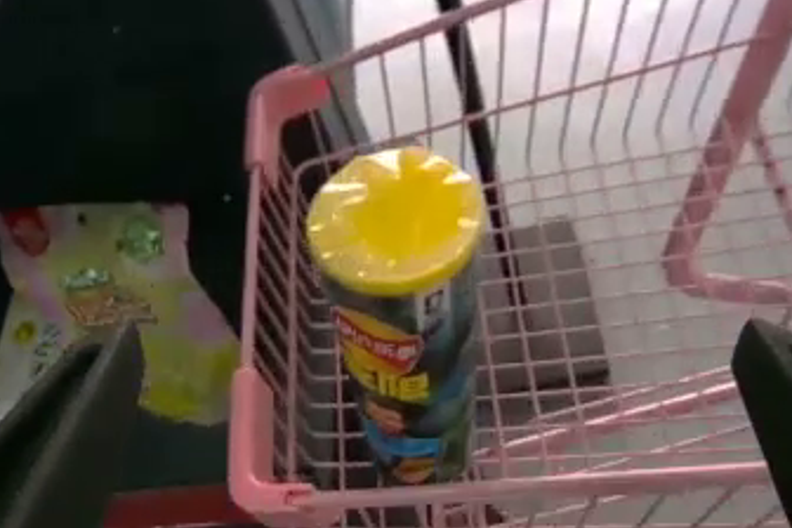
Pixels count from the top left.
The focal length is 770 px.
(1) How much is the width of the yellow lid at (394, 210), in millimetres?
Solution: About 67 millimetres
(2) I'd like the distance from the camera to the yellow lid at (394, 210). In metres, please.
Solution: About 0.299 metres
